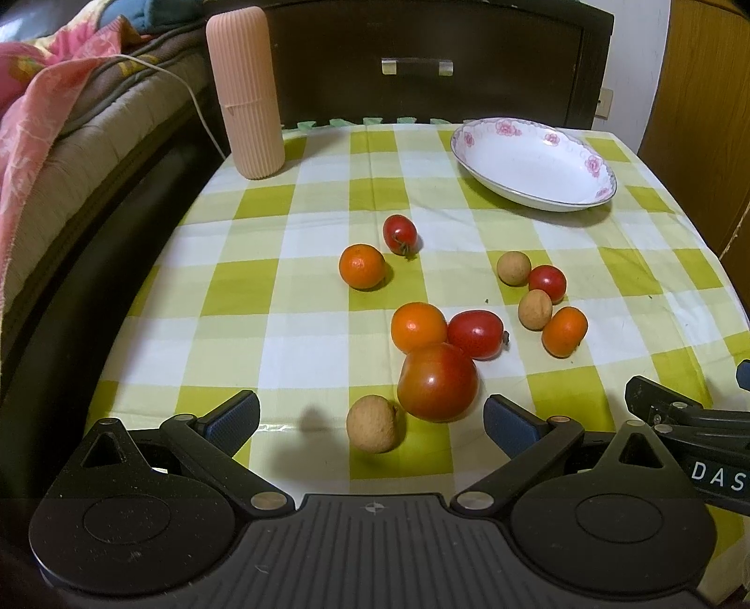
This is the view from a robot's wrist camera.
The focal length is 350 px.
The small brown round fruit at (371, 419), the red tomato at (438, 383): which is bigger in real life? red tomato
For the small brown round fruit at (371, 419), the stationary target, which direction must the white plate at (532, 163) be moved horizontally in the image? left
Is the white plate at (532, 163) closer to the camera than the small brown round fruit at (371, 419)? Answer closer if so, farther if not. farther
Would a robot that picked up the white plate at (532, 163) and carried it to the red tomato at (438, 383) need to move it farther from the camera or closer to the camera? closer
To get the white plate at (532, 163) onto the red tomato at (438, 383), is the required image direction down or up? down
in the picture, is the small brown round fruit at (371, 419) down or up relative to the white plate at (532, 163)? down
